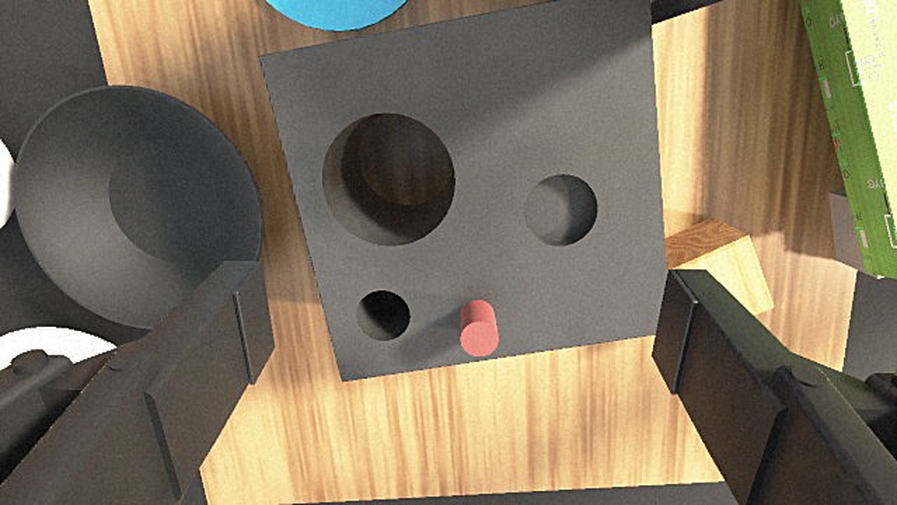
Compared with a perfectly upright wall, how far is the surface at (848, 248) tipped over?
around 0°
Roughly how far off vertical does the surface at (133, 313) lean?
around 27°
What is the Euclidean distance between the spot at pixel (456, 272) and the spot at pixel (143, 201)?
around 6 inches
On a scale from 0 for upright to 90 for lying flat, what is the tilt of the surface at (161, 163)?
around 90°
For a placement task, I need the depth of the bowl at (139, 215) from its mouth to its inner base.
around 1 inch
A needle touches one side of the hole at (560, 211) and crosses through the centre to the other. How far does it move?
around 1 inch
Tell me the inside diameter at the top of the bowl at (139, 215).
around 4 inches
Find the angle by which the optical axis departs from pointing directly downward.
around 16°
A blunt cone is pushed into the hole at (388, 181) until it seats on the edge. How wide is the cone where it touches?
around 2 inches
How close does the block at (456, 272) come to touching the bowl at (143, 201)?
around 1 inch
